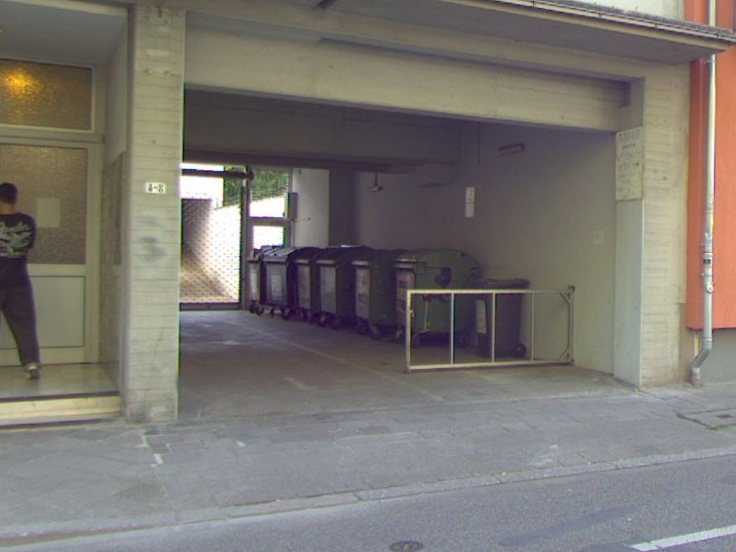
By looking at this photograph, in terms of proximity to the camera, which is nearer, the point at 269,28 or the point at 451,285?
the point at 269,28

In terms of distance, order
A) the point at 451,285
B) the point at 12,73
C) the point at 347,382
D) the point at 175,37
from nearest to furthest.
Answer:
1. the point at 175,37
2. the point at 347,382
3. the point at 12,73
4. the point at 451,285

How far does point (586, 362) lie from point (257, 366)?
3927mm

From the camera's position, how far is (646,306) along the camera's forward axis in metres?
9.70

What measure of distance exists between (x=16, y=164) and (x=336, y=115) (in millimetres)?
5100

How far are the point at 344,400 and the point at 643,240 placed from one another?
3.76m

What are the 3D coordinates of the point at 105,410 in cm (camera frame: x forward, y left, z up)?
(817, 214, -108)

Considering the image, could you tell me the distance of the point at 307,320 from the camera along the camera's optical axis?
55.9 ft

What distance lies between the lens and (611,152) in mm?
10137

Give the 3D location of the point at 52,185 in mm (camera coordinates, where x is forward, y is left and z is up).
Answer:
(10083, 3187, 903)

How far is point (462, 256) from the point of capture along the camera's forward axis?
13.4m

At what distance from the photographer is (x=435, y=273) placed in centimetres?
1334

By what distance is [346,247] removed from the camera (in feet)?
54.0

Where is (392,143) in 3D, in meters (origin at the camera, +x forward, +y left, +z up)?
(14.16, -0.41, 2.00)

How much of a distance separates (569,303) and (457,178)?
12.8ft

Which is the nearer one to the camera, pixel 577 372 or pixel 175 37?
pixel 175 37

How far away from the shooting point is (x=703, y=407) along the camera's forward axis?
8.35 metres

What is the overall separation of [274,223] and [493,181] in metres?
11.0

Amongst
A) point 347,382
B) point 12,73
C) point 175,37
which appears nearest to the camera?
point 175,37

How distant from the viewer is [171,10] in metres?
7.96

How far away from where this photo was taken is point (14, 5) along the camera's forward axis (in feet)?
26.7

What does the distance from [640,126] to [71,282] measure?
632 cm

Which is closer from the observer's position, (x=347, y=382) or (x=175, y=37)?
(x=175, y=37)
